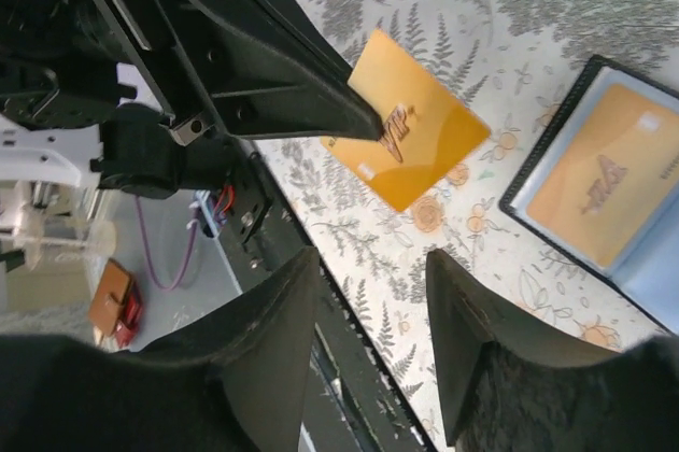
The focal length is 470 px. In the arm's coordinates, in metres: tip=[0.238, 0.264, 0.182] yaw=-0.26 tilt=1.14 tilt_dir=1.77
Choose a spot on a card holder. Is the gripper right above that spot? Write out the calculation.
Card holder: at (660, 191)
Where the gripper would land: (570, 247)
Offset right in the image ≈ 0.046 m
Offset up in the image ≈ 0.029 m
Image right, in the arm's axes = (cos(yaw), sin(yaw)) = (cos(-0.26), sin(-0.26)) = (0.966, -0.257)
Image up, in the arm's axes = (-sin(yaw), cos(yaw)) = (0.257, 0.966)
Move = offset right · image right + offset up · image up = 0.046 · (0.966, -0.257) + 0.029 · (0.257, 0.966) = (0.052, 0.016) m
Target = tip + move = (0.238, 0.264) + (0.052, 0.016) = (0.290, 0.280) m
Distance to move = √(0.052² + 0.016²) = 0.054 m
Lined up (within 0.02 m)? 0.054 ≥ 0.02, so no
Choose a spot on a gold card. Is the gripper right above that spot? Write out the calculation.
Gold card: at (435, 131)
Where the gripper would land: (570, 247)
Offset right in the image ≈ 0.002 m
Offset up in the image ≈ 0.045 m
Image right, in the arm's axes = (cos(yaw), sin(yaw)) = (cos(-0.26), sin(-0.26)) = (0.966, -0.257)
Image up, in the arm's axes = (-sin(yaw), cos(yaw)) = (0.257, 0.966)
Move = offset right · image right + offset up · image up = 0.002 · (0.966, -0.257) + 0.045 · (0.257, 0.966) = (0.013, 0.043) m
Target = tip + move = (0.238, 0.264) + (0.013, 0.043) = (0.251, 0.307) m
Distance to move = √(0.013² + 0.043²) = 0.045 m
Lined up (within 0.02 m)? 0.045 ≥ 0.02, so no
